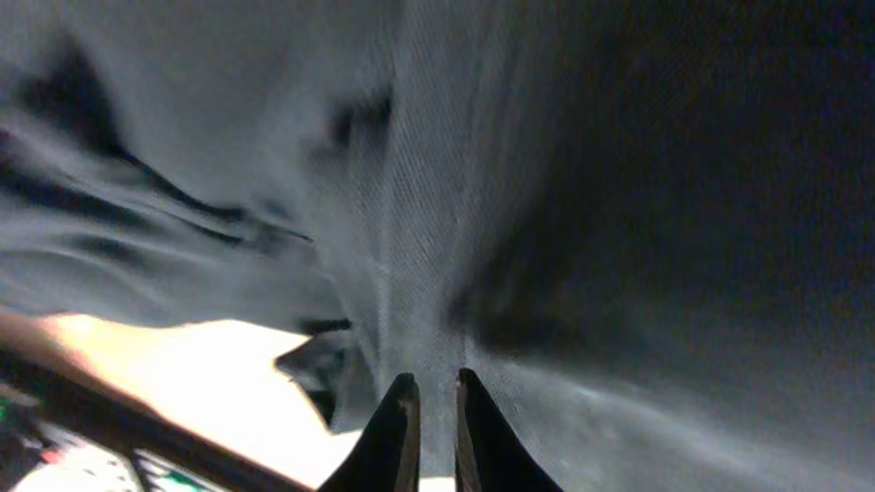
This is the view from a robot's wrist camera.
so is the dark cloth @ (x=561, y=176) left of the tool tip or what
Yes or no? no
Please tell me the depth of the dark cloth @ (x=561, y=176) as seen from the camera. Use centimetres. 9.3 centimetres
What's the tool-frame vertical offset between the gripper's line and the dark cloth @ (x=561, y=176), in centimetres? up by 4.5 centimetres
